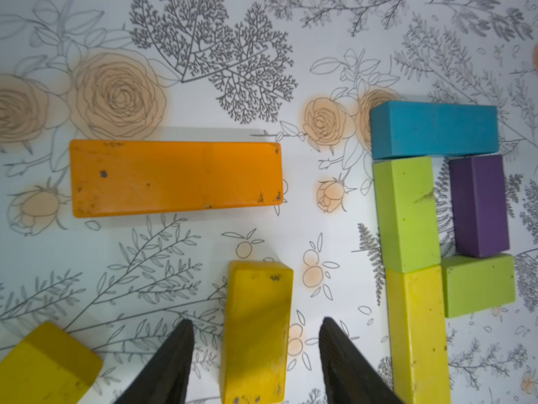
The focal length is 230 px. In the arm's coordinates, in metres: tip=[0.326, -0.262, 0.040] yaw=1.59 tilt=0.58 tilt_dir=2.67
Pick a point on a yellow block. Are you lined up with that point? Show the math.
Yellow block: at (257, 303)
Spot straight below the gripper: (246, 318)
Error right in the image ~ 0.005 m
Error up in the image ~ 0.006 m
Image right, in the arm's axes = (cos(yaw), sin(yaw)) = (cos(1.59), sin(1.59)) = (-0.019, 1.000)
Image up, in the arm's axes = (-sin(yaw), cos(yaw)) = (-1.000, -0.019)
Move = error right * image right + error up * image up = 0.005 * (-0.019, 1.000) + 0.006 * (-1.000, -0.019) = (-0.006, 0.005) m
Target = tip + move = (0.326, -0.262) + (-0.006, 0.005) = (0.320, -0.257) m
Length of the move = sqrt((-0.006)**2 + 0.005**2) = 0.008 m
Lined up (within 0.02 m)? 0.008 < 0.02, so yes
